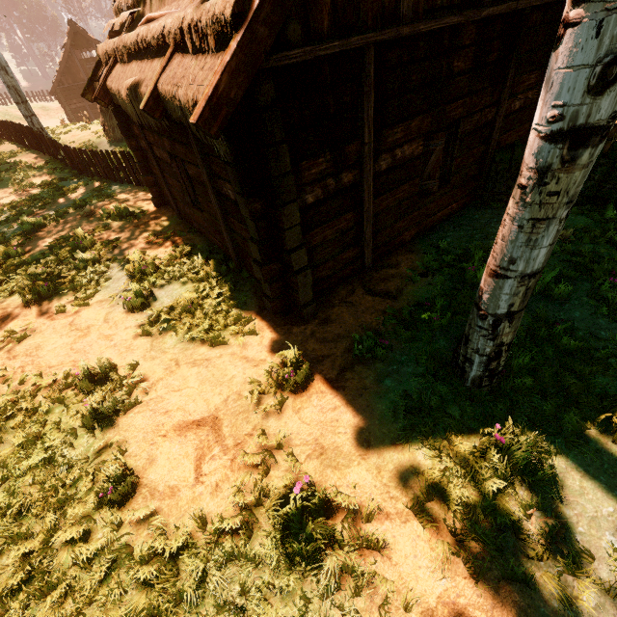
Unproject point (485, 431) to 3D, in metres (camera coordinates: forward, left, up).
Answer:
(3.62, -2.08, -1.44)

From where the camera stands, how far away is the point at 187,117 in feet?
13.4

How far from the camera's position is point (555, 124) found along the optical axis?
6.84 feet

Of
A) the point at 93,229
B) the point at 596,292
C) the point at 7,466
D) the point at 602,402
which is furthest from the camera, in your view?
the point at 93,229

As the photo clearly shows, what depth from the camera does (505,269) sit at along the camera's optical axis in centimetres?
297

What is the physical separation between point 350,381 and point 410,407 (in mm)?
888

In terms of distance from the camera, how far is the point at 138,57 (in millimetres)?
5891

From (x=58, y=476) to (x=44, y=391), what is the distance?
190 centimetres

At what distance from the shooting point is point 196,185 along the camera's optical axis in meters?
6.72

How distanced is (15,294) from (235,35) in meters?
8.27

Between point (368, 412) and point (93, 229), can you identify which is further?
point (93, 229)

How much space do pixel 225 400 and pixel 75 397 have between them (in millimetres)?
2556

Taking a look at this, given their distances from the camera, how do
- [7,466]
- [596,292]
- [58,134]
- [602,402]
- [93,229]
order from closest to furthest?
[602,402]
[7,466]
[596,292]
[93,229]
[58,134]

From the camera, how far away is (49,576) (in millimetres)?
3281

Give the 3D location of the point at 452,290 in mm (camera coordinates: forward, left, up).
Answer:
(5609, -2621, 324)

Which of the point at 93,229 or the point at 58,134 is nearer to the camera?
the point at 93,229

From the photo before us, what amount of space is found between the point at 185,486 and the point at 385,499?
238 cm

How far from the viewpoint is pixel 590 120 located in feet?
6.52

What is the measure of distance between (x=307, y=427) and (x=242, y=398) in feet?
3.58

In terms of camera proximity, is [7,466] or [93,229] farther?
[93,229]

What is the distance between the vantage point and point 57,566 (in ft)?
10.8

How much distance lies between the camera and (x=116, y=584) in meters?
3.14

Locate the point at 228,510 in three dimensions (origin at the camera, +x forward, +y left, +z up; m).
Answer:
(3.52, 0.92, -2.30)
